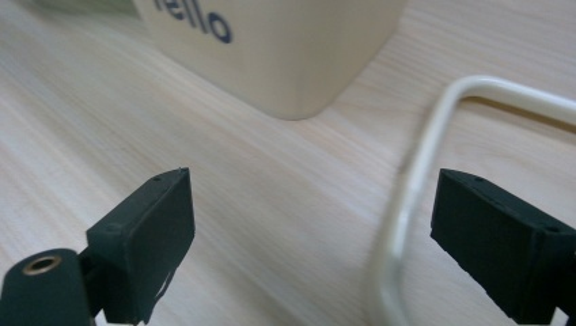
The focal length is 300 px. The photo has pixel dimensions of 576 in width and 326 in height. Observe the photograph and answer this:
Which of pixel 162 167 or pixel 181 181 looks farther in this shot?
pixel 162 167

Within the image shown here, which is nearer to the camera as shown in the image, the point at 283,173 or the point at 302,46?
the point at 302,46

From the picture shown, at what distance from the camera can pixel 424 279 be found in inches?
4.95

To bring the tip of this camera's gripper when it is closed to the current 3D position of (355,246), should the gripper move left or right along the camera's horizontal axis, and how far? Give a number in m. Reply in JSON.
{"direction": "right", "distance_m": 0.022}

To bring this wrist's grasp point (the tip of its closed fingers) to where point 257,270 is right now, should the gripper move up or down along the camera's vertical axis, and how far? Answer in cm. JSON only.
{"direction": "down", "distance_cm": 4.0}

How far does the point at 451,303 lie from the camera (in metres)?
0.12

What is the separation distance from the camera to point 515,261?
0.215 feet

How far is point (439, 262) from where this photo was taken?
0.13 m

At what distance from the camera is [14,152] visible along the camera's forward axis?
0.16m

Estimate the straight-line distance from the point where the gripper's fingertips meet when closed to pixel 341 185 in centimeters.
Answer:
4.1

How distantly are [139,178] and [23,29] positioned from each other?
169 mm

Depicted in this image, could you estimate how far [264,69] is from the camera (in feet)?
0.47

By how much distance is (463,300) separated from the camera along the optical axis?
4.78 inches

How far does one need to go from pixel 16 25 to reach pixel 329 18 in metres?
0.24

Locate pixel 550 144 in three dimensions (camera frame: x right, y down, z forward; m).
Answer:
(0.146, -0.010, 0.163)

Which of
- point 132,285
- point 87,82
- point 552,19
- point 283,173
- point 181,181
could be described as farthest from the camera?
point 552,19

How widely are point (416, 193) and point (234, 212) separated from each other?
0.295 ft

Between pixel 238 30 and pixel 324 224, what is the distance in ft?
0.32

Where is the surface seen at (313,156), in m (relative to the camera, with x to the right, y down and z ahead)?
(0.014, -0.003, 0.158)

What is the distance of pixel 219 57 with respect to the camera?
0.517ft

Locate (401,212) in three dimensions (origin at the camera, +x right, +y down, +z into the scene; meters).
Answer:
(0.054, 0.024, 0.141)

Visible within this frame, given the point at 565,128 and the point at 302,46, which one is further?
the point at 565,128

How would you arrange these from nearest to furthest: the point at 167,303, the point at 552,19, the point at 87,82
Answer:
1. the point at 167,303
2. the point at 87,82
3. the point at 552,19

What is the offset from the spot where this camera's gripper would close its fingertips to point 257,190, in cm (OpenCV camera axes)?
(-2.4, 0.7, 3.5)

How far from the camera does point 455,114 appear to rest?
0.17 metres

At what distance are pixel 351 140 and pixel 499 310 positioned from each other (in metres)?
0.10

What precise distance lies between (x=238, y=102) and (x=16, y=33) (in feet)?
0.58
